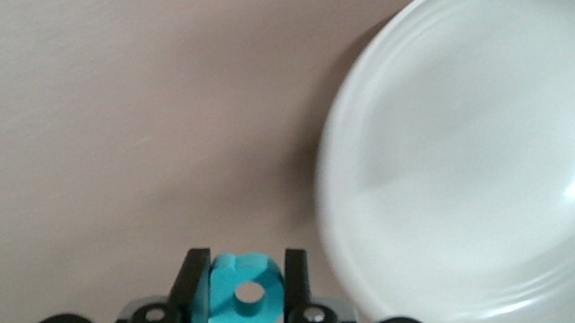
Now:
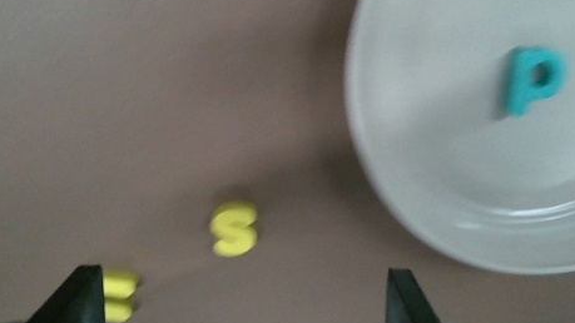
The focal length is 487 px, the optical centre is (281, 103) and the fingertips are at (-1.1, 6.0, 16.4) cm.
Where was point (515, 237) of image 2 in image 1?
[502, 317]
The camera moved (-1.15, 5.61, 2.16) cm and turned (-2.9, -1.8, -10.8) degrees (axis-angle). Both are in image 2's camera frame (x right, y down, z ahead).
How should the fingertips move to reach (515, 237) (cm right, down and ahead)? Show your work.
Same point in image 1: (502, 317)
Lens distortion: small
With the camera's turn undone = (502, 317) rotated by (2.9, 1.8, 10.8) degrees = (474, 329)
Parallax in y = 329 - 237 = 92 px
Pixels from centre = 329 - 103 = 226 px
Depth = (focal length × move down - pixels from centre × move ahead) / parallax = (487 × 5.61 - 226 × 2.16) / 92 = (2732.07 - 488.16) / 92 = 2243.91 / 92 = 24.4 cm
Right of the camera ≈ 11.8 cm
Down from the camera ≈ 6.8 cm
Offset = (right, down, depth) - fingertips = (11.8, 6.8, 24.4) - (-1.1, 6.0, 16.4) = (12.9, 0.8, 8.0) cm
Between the fingers? no
